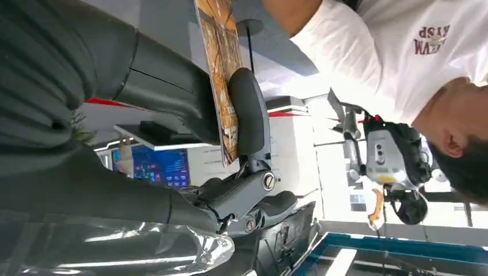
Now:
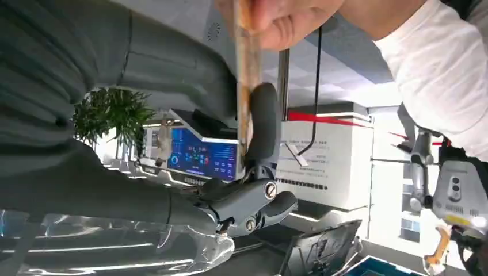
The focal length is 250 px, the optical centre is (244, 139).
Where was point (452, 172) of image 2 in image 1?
[375, 140]
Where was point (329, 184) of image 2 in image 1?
[281, 176]
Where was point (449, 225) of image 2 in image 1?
[381, 185]
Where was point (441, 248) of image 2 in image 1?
[378, 205]
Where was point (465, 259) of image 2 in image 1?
[397, 210]
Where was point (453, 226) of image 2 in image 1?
[384, 185]
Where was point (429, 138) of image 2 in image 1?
[353, 115]
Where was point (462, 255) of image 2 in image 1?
[395, 207]
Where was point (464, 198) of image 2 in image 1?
[387, 160]
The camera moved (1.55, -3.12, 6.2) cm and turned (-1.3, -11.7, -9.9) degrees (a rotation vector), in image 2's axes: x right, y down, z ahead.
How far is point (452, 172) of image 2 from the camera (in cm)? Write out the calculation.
In image 1: (375, 140)
Lens distortion: small
With the camera's turn undone = (375, 140) rotated by (1.3, 11.7, 9.9) degrees = (447, 165)
Parallax in y = 165 - 172 = -7 px, too small to triangulate
Estimated depth ≈ 135.0 cm
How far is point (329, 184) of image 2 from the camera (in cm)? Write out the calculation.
In image 1: (281, 176)
Lens distortion: small
With the camera's turn undone = (281, 176) rotated by (1.3, 11.7, 9.9) degrees = (328, 183)
Parallax in x = 328 - 329 = -1 px, too small to triangulate
Estimated depth ≈ 500.9 cm
